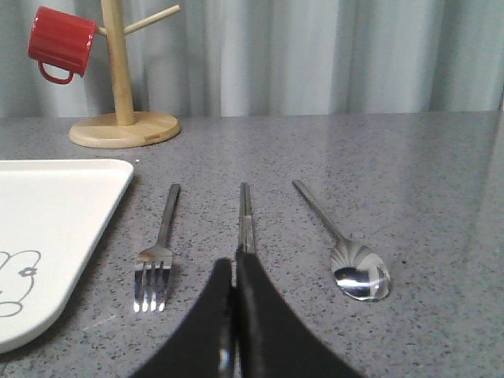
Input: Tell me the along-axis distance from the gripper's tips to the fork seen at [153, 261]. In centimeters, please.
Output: About 13.6 cm.
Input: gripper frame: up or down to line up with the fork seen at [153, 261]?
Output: Down.
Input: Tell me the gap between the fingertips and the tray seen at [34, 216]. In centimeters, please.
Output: About 29.7 cm.
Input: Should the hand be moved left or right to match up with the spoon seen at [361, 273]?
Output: Right.
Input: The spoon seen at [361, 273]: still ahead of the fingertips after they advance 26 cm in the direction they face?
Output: No.
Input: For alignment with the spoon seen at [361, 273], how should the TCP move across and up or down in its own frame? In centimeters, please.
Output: 8.0 cm right, then 8.4 cm down.
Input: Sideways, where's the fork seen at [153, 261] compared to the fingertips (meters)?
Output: 0.053 m left.
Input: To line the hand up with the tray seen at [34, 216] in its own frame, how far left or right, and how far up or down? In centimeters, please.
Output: 17.1 cm left, then 9.0 cm down.
